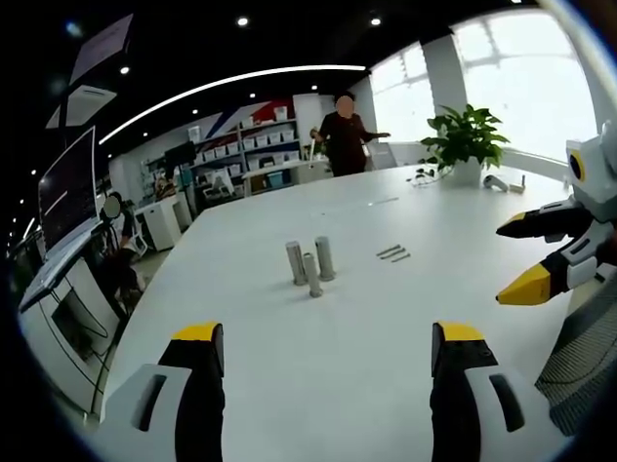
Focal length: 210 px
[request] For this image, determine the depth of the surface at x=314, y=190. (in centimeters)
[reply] 92.9 cm
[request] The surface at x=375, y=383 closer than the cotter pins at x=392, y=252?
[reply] Yes
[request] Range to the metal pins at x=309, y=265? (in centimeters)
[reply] 25.6 cm
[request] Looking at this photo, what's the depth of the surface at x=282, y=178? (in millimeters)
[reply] 4712 mm
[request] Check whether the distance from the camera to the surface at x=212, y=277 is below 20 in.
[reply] Yes
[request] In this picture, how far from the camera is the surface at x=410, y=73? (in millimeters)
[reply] 2419 mm
